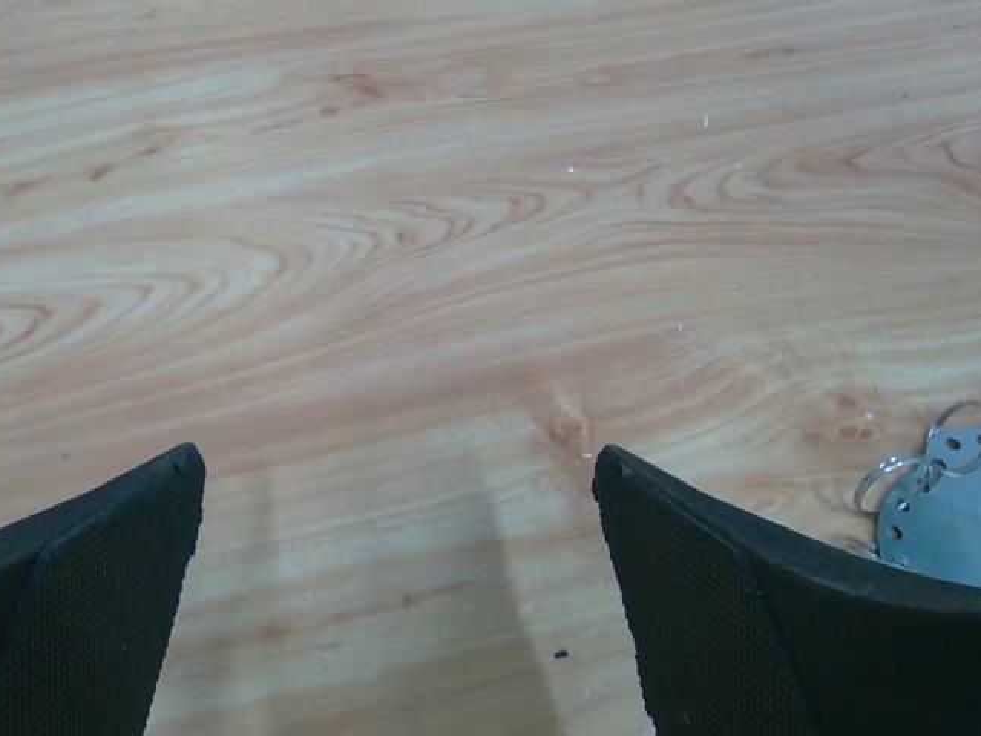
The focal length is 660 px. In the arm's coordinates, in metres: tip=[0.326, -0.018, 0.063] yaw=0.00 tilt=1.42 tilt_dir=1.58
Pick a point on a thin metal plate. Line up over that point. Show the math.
Thin metal plate: at (955, 528)
Where the gripper would land: (406, 529)
Error right in the picture ≈ 0.159 m
Error up in the picture ≈ 0.002 m
Picture right, in the arm's axes = (cos(yaw), sin(yaw)) = (cos(0.00), sin(0.00)) = (1.000, 0.000)
Picture up, in the arm's axes = (-sin(yaw), cos(yaw)) = (0.000, 1.000)
Move = error right · picture right + error up · picture up = 0.159 · (1.000, 0.000) + 0.002 · (0.000, 1.000) = (0.159, 0.002) m
New position = tip + move = (0.326, -0.018) + (0.159, 0.002) = (0.485, -0.016) m
Length of the move = √(0.159² + 0.002²) = 0.159 m
Lined up before the move (within 0.02 m)? 0.159 ≥ 0.02, so no
